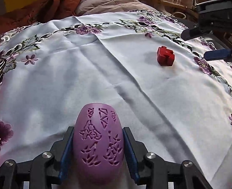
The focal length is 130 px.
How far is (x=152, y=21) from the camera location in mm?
378

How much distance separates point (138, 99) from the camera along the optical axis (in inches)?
6.23

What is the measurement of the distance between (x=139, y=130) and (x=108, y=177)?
6.2 centimetres

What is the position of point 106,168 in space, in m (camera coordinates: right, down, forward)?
(-0.005, 0.052, 0.082)

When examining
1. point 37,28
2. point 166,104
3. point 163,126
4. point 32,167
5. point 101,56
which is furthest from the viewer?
point 37,28

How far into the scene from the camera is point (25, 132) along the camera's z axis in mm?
107

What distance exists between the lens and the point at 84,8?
1.648 feet

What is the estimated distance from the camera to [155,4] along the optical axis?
75.7 centimetres

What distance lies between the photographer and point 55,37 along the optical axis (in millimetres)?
237

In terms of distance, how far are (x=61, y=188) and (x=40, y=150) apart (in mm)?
41

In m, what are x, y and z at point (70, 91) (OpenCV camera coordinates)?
(-0.055, -0.003, 0.152)

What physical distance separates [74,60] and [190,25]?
56.9cm

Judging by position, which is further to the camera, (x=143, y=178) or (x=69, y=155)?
(x=69, y=155)

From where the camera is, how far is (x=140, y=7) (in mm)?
511

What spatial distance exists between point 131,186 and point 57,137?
0.274ft

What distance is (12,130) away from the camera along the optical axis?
0.104 m

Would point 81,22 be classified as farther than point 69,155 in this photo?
Yes

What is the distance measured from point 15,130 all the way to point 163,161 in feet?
0.464

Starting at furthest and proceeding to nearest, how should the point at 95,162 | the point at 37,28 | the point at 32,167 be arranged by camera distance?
the point at 37,28 > the point at 95,162 > the point at 32,167

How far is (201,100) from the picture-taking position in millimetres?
174

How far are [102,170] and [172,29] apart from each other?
43.6 centimetres

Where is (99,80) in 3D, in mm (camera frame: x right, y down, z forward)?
(-22, -19, 171)

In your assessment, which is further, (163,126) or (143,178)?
(163,126)
